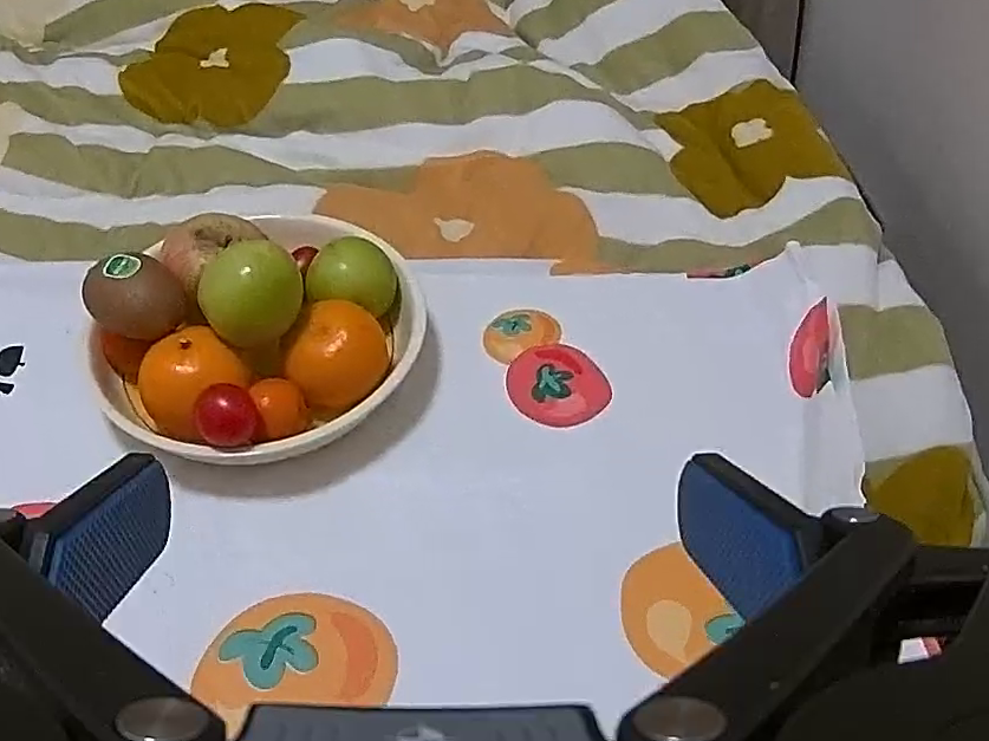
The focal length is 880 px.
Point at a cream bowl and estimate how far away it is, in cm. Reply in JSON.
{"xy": [411, 345], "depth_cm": 47.8}
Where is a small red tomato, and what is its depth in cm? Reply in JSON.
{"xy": [225, 414], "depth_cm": 42.1}
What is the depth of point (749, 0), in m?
1.490
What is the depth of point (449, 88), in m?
1.039
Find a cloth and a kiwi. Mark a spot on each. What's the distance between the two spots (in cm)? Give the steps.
Cloth: at (522, 498), depth ≈ 43.7 cm
Kiwi: at (132, 292), depth ≈ 45.8 cm
Offset across the image ≈ 23.1 cm
Depth offset = 45.8 − 43.7 = 2.1 cm
Total distance = √(offset across the image² + depth offset²) = √(23.1² + 2.1²) = 23.2 cm
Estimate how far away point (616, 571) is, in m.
0.399
